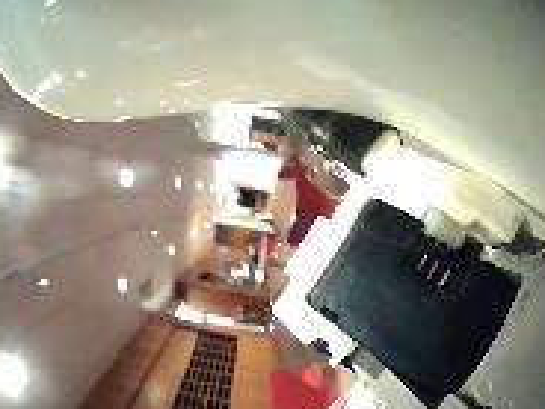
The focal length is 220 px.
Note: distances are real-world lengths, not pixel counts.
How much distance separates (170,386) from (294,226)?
3381mm

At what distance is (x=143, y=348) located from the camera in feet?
10.63

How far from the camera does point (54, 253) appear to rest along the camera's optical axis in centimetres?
178.7

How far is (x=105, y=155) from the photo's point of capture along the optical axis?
251.3 cm

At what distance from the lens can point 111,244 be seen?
2780 mm

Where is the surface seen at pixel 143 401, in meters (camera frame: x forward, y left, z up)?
(2.149, 1.878, -2.803)

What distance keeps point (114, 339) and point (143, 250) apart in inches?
65.05

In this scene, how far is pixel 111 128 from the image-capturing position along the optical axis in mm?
2548

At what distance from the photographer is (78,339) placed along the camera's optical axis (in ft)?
6.52

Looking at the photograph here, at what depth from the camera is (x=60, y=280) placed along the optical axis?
1.84 metres

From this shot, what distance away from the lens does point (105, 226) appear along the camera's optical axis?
8.677 ft

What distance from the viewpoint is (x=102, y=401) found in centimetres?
186.9

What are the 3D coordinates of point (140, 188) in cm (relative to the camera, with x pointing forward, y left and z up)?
(337.5, 213.7, 33.8)

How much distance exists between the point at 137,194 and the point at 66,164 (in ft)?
4.72

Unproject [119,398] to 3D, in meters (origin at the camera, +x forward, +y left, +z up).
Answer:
(2.041, 2.238, -2.746)

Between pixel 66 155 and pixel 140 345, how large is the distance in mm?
3520
